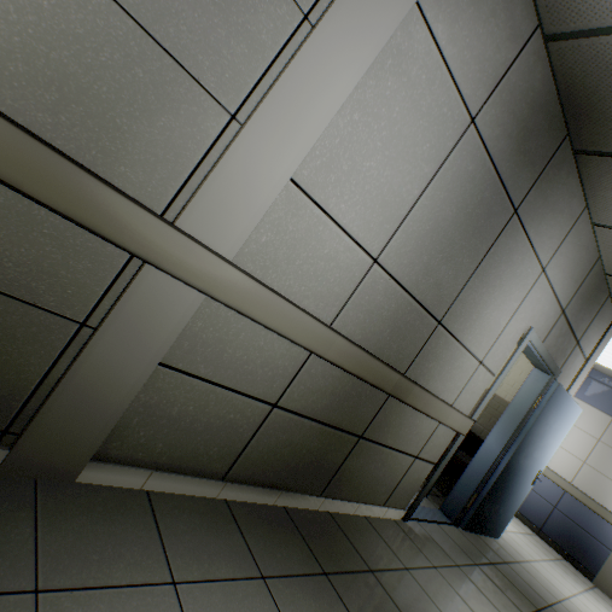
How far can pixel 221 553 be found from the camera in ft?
6.21

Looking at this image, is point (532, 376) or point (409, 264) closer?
point (409, 264)

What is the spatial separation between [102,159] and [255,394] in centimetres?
133

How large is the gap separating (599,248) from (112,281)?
4.39 meters

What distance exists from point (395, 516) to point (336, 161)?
3.24m

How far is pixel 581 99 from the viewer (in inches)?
94.6

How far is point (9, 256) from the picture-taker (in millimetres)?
1274

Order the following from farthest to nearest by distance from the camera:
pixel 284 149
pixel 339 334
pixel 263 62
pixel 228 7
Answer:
pixel 339 334
pixel 284 149
pixel 263 62
pixel 228 7

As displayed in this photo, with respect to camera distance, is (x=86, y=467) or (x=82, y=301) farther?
(x=86, y=467)

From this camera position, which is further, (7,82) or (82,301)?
(82,301)

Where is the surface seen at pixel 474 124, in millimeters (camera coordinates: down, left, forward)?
(-1073, -998, 2191)

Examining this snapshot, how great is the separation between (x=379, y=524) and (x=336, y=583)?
1193 millimetres

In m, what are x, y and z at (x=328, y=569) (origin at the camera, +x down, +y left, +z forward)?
(1.50, -0.14, 2.32)

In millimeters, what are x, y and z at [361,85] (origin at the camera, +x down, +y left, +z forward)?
(-1012, -254, 1696)

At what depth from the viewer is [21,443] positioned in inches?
60.1

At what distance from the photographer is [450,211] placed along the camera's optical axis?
238 cm

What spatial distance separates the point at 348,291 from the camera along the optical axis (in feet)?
7.15

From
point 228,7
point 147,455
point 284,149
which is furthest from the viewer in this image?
point 147,455

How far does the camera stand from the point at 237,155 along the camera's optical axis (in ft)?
4.93

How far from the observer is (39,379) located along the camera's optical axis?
1.49 meters

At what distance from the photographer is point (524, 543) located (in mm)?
6050

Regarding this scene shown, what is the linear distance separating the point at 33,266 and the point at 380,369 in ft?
6.42

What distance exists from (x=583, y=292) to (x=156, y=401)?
4.38 metres
